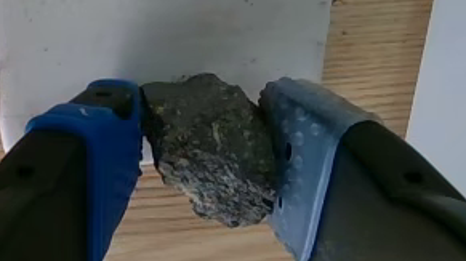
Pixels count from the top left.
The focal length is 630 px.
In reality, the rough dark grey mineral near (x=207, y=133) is 2.3 cm wide.
